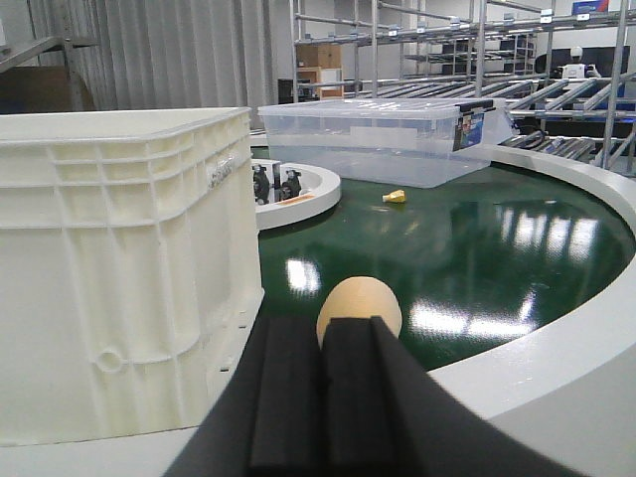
* **depth of pixel (14, 394):** 315 millimeters
* **camera range to pixel (80, 363):** 309 millimeters
* **pixel (273, 294) depth from viewpoint:** 587 millimeters
* **nearer the camera, pixel (398, 360) or pixel (478, 138):** pixel (398, 360)
* **distant one of pixel (479, 155), pixel (176, 339):** pixel (479, 155)
* **Euclidean distance pixel (398, 360) to pixel (273, 294):** 498 millimeters
